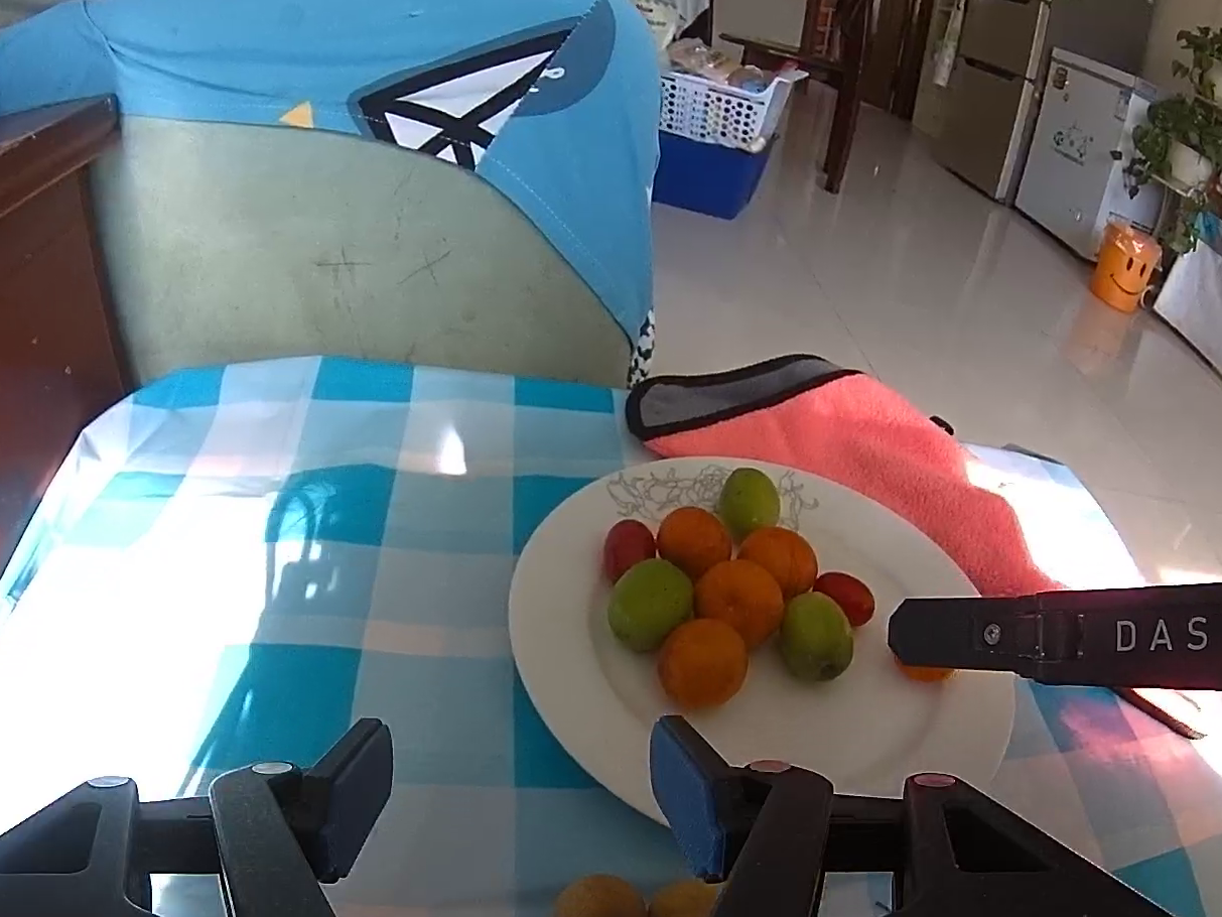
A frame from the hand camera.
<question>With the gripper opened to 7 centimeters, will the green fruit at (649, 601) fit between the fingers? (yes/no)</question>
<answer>yes</answer>
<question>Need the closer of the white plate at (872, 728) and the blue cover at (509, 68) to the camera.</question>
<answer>Looks like the white plate.</answer>
